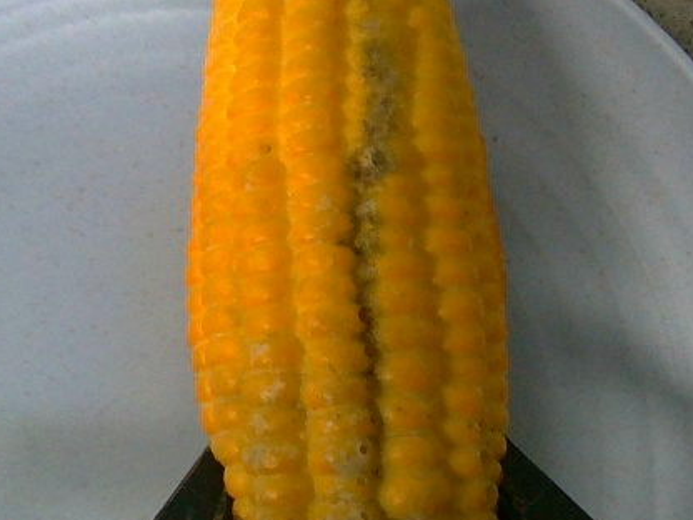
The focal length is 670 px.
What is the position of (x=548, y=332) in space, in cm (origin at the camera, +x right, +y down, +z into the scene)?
(3.8, 1.4, 12.8)

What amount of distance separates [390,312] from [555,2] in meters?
0.08

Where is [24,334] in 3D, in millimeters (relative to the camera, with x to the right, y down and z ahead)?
(-60, 14, 119)

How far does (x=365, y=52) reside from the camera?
85mm

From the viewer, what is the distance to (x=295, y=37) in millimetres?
86

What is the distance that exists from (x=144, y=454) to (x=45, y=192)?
0.05 metres

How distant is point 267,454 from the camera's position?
0.07 meters

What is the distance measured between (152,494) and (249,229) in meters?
0.06

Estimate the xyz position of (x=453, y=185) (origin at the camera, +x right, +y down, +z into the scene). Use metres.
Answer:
(0.013, -0.009, 0.084)

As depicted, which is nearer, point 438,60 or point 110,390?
point 438,60

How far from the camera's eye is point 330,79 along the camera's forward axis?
0.08 metres

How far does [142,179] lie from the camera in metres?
0.13

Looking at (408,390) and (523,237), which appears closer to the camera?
(408,390)

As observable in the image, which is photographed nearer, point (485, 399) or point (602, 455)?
point (485, 399)

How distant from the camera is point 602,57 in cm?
12.4

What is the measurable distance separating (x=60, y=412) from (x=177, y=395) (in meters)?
0.02

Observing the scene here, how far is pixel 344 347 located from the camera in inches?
2.93

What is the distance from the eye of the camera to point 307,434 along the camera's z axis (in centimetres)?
7.3

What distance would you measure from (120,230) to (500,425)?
0.265 feet

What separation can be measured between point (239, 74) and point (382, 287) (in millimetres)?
34

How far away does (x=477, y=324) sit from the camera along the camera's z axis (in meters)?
0.08
